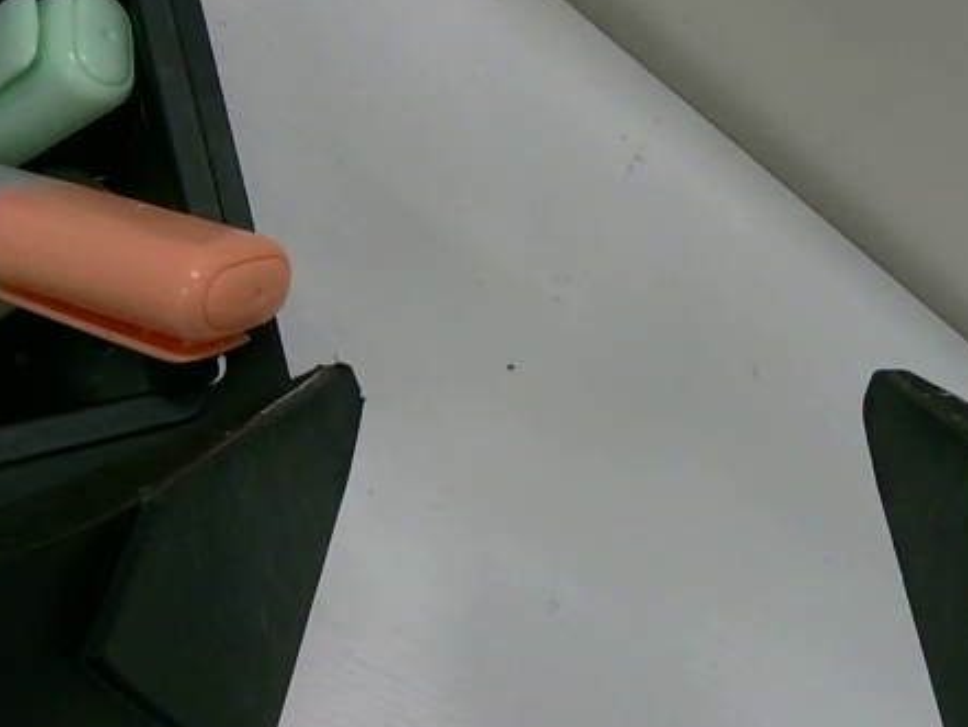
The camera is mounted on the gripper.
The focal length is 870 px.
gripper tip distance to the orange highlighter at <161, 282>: 7.1 centimeters
